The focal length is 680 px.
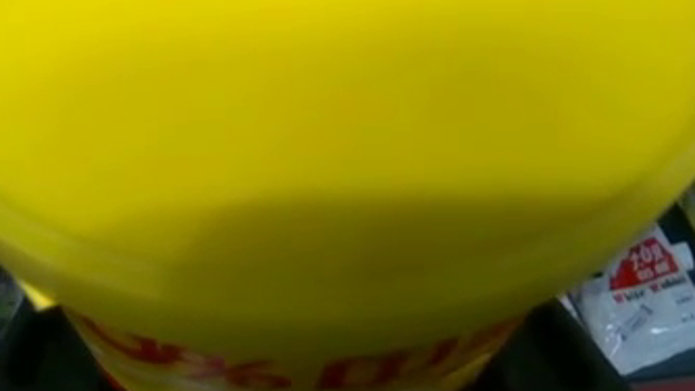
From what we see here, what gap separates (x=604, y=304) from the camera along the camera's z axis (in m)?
0.769

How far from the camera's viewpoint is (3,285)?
29.44 inches

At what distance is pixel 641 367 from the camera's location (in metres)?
0.749

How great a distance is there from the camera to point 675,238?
878 mm

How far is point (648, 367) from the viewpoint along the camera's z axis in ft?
2.465

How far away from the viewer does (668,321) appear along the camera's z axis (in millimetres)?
772

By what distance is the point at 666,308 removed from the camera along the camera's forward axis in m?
0.778
